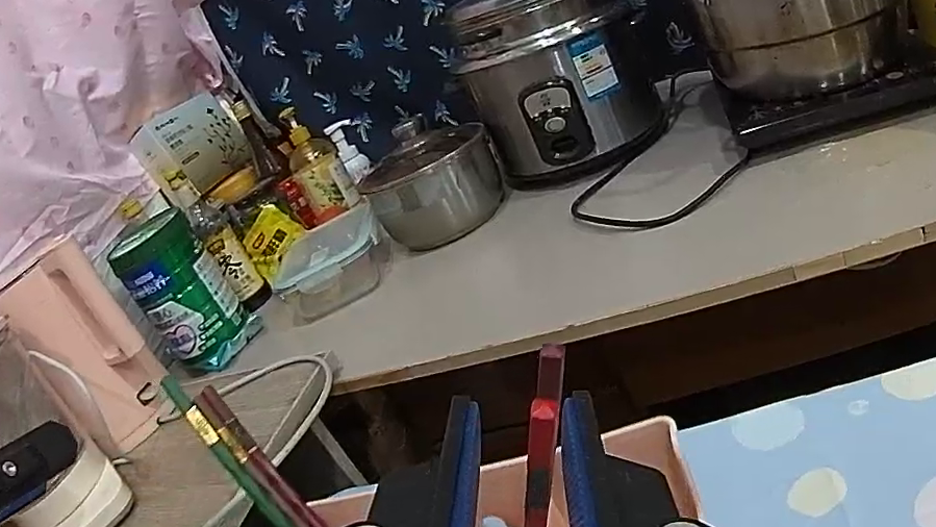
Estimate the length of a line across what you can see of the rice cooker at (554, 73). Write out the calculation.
Physical size ~ 22.8 cm
Endpoints: (477, 111), (636, 33)
Size in the image = sqrt((636 - 477)**2 + (111 - 33)**2) = 177 px
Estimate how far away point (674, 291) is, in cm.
52.2
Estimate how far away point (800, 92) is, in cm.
63.4
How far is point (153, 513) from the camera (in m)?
0.486
